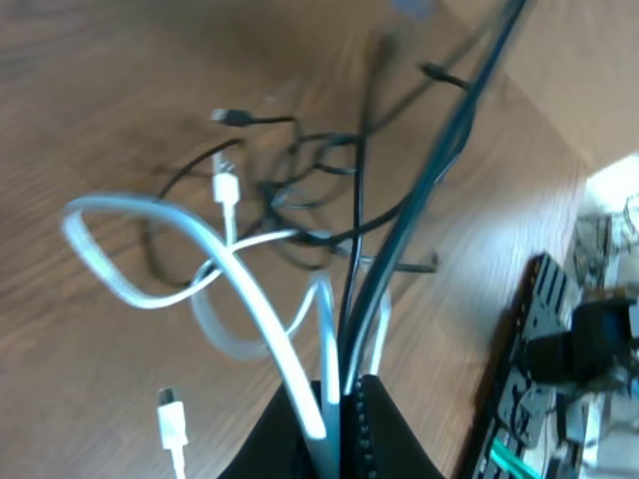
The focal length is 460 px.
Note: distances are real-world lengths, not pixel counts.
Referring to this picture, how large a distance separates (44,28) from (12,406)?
0.340 m

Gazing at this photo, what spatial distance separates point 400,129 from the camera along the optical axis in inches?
25.98

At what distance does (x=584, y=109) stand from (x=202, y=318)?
84.2cm

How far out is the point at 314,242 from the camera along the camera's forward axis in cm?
50.4

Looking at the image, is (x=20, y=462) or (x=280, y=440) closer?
(x=280, y=440)

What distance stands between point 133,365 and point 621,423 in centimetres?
233.1

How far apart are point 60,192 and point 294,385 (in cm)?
38.1

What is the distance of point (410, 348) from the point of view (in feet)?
1.691

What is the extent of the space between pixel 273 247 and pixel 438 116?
39.8cm

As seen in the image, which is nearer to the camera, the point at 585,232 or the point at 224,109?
the point at 224,109

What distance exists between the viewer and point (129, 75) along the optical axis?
1.531 ft

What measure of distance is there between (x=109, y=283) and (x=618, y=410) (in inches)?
93.48

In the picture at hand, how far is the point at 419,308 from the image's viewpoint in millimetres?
545

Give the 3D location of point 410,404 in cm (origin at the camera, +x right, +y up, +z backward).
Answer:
(9.7, -17.6, -48.6)

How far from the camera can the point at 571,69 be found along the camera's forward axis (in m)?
0.843

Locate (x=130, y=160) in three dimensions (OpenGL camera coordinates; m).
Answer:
(-0.176, 0.074, -0.433)

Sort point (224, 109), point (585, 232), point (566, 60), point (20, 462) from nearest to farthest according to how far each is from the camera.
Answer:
point (20, 462)
point (224, 109)
point (566, 60)
point (585, 232)

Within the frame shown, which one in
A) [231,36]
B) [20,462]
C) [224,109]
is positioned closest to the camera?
[20,462]

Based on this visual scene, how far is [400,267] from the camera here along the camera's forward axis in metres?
0.555

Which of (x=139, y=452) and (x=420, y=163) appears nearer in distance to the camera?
(x=139, y=452)

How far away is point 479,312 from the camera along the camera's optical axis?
59.7cm

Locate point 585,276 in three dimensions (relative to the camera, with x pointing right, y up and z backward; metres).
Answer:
(1.427, -0.196, -2.404)

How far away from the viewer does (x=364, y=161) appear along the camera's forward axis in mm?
595
